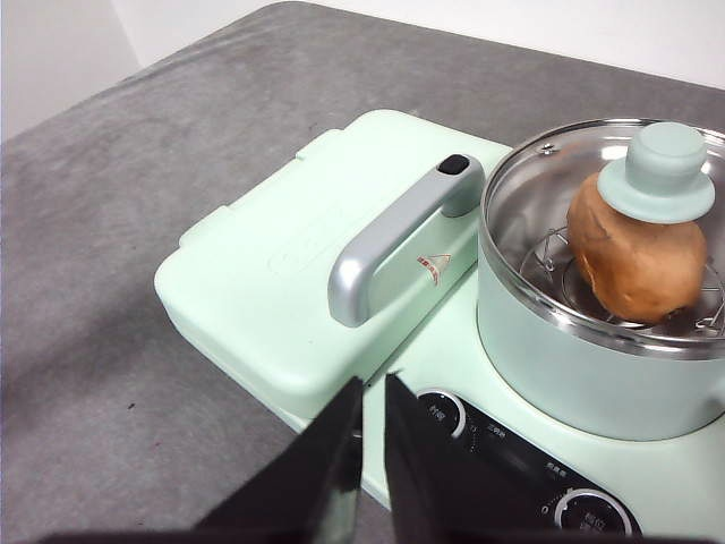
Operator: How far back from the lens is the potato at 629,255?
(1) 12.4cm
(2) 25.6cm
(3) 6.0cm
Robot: 2
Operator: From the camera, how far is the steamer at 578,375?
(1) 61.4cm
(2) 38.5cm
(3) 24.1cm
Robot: 3
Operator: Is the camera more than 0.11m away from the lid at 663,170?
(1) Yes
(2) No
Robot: 1
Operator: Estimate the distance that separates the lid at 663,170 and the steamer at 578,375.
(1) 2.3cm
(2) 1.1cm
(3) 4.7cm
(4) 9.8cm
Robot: 4
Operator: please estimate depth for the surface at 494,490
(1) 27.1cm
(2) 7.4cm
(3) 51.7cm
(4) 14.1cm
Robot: 2
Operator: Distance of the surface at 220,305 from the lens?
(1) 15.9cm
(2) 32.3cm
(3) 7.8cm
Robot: 2
